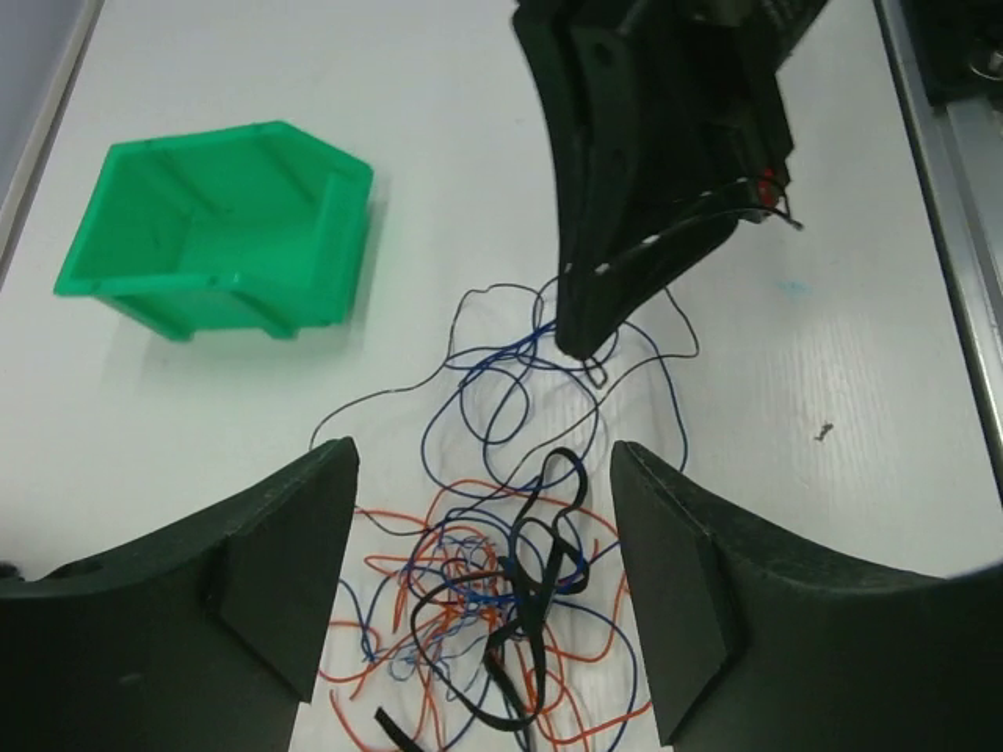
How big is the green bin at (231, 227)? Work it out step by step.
Real size ~ 19.0 cm
Edge pixels: (78, 233), (368, 228)
Size in the image = sqrt((368 - 78)**2 + (233 - 228)**2) = 290 px
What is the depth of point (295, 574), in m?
0.106
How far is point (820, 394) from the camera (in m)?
0.321
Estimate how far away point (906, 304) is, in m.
0.326
